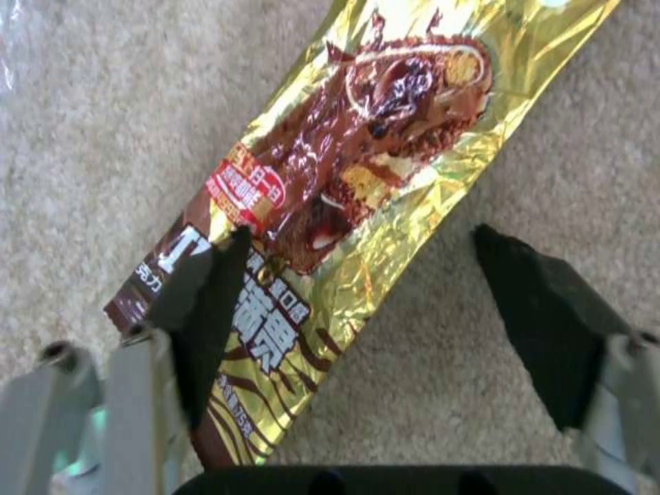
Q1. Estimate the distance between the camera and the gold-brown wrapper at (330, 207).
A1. 11.3 cm

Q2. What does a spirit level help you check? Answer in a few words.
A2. Whether a surface is level

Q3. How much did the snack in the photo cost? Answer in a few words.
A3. Can't tell from the photo

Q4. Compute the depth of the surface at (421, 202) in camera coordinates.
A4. 10.9 cm

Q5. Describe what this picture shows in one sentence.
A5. A shiny gold and brown snack wrapper with Chinese writing lies on a speckled beige-grey surface, with the black-tipped jaws of a gripper in front of it.

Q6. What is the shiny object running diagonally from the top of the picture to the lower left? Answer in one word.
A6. Wrapper

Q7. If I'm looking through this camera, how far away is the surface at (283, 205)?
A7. 11.5 cm

